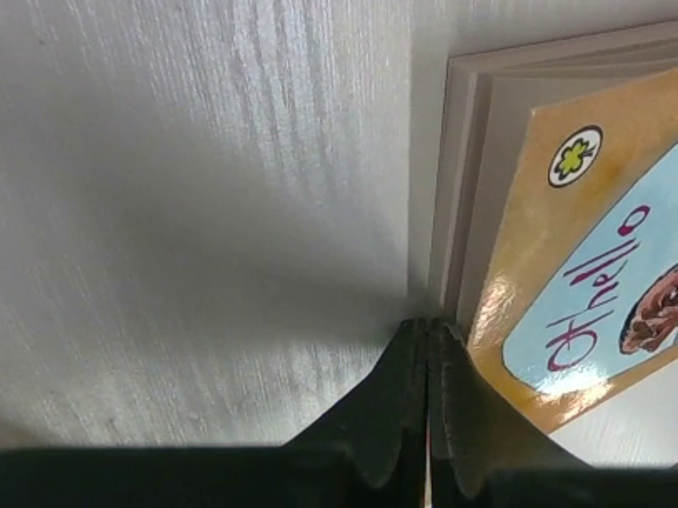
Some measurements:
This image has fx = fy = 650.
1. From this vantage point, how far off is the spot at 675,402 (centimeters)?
Looks like 27.1 centimeters.
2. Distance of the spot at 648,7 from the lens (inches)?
About 5.2 inches from the camera.
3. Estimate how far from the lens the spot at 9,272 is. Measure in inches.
Maybe 3.8 inches.
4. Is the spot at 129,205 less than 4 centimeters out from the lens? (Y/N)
N
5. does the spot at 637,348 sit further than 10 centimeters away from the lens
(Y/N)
Y
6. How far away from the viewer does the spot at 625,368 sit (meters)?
The depth is 0.197 meters.
